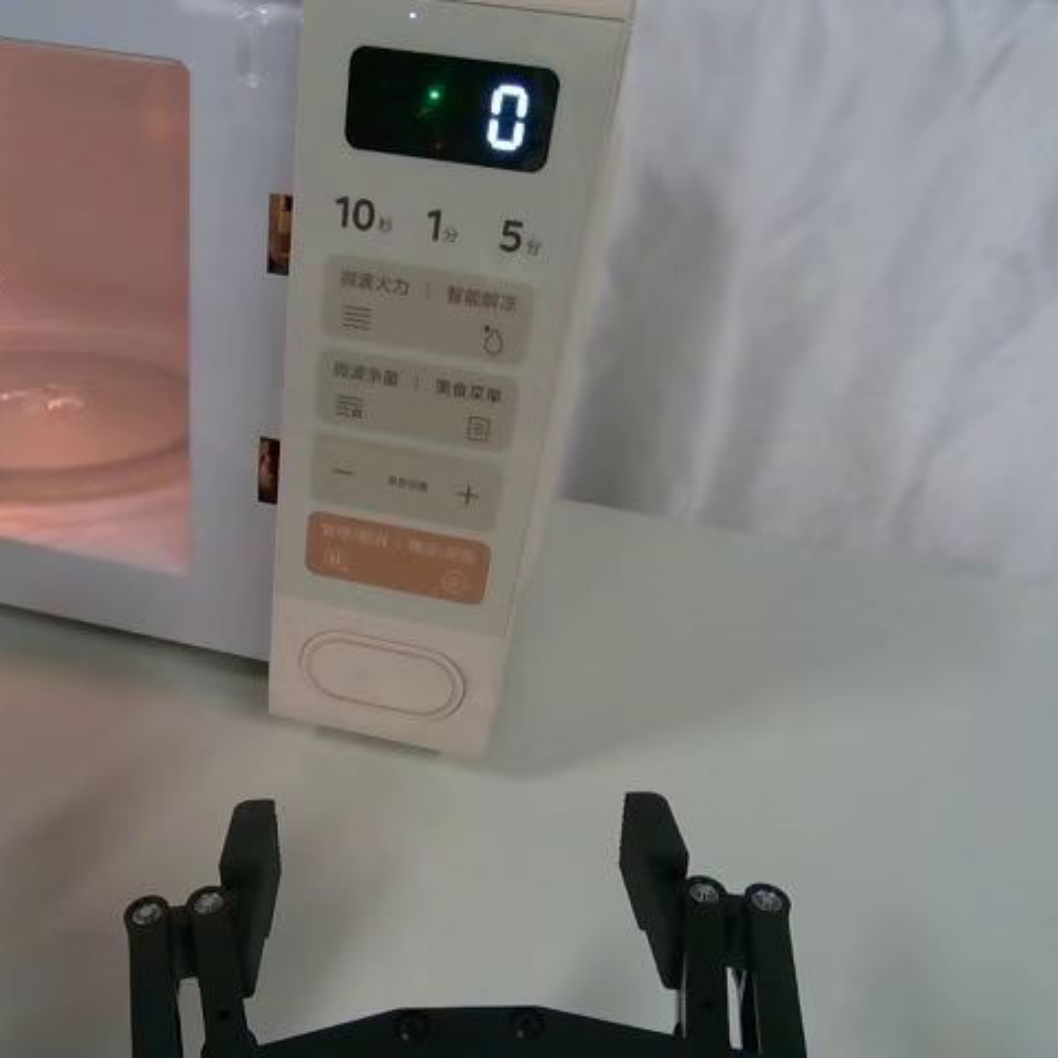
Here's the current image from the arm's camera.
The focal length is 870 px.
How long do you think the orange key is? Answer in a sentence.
I make the orange key about 5.9 cm.

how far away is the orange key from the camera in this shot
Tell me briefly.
Maybe 27.7 cm.

